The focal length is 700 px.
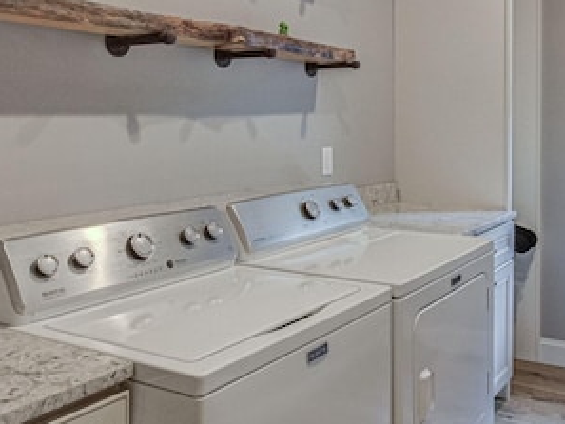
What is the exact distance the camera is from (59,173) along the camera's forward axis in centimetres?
184

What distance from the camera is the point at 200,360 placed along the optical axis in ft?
4.13

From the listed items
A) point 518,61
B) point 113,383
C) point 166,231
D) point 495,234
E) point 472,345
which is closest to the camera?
point 113,383

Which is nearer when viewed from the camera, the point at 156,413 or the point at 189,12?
the point at 156,413

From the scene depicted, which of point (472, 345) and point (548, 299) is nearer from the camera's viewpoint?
point (472, 345)

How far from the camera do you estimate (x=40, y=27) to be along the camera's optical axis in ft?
5.79

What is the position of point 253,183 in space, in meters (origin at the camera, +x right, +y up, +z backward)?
(-0.09, 0.10, -2.44)

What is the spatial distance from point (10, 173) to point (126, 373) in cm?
71

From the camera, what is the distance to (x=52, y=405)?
3.75ft

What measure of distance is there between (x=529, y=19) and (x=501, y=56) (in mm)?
550

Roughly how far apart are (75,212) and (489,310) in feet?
4.43

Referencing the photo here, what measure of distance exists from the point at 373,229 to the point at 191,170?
0.79 meters

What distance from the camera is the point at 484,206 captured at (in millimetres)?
3090

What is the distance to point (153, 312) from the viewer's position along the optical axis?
5.15 feet

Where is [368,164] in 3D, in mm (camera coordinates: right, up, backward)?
(387, 214, -3110)

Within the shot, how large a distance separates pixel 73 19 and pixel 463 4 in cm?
196

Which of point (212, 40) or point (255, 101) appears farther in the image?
point (255, 101)

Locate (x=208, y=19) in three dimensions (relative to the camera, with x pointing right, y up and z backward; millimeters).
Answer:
(-230, 608, -2224)

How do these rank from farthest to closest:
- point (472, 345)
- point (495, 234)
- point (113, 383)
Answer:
point (495, 234) → point (472, 345) → point (113, 383)

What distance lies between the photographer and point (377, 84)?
3.15m

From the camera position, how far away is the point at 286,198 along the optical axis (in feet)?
7.54

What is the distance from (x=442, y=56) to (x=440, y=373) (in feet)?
5.48

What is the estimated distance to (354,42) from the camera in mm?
2971
